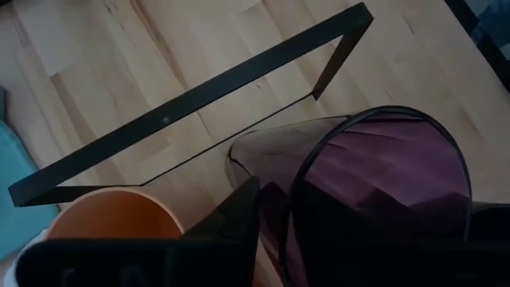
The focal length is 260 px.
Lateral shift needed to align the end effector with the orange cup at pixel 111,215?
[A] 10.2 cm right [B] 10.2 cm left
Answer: [B] 10.2 cm left
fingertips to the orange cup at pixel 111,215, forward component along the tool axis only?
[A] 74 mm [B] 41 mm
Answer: [B] 41 mm
